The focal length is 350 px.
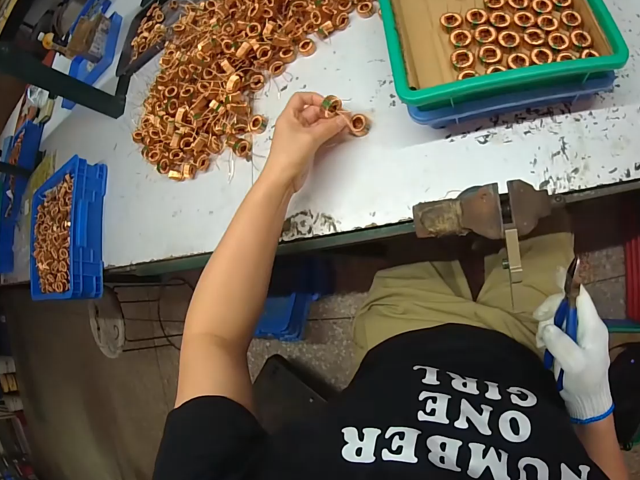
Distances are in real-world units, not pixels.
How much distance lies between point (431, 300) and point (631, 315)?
76.9cm

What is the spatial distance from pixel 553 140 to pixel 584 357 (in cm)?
25.0

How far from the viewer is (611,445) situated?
24.6 centimetres

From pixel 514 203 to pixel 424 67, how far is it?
0.182 m

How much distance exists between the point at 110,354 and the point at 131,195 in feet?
2.962

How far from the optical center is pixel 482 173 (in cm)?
37.2

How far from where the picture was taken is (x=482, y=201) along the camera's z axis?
0.293 m

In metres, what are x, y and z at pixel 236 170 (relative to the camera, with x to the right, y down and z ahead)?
(-0.135, -0.106, 0.544)

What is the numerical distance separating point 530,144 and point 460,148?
8.6cm

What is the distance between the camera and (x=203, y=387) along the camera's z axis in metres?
0.294

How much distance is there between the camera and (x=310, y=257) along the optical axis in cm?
111.3

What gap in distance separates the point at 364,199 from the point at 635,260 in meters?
0.876

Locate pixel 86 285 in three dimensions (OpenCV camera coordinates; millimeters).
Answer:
(-552, 115, 683)

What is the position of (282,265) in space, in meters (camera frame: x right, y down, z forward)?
(-0.120, 0.081, 1.114)

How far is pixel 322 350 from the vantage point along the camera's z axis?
1.271 m

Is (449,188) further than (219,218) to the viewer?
No

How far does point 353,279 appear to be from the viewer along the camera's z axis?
1.208m

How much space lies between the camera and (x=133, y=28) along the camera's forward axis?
31.75 inches

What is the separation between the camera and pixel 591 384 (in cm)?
24.5
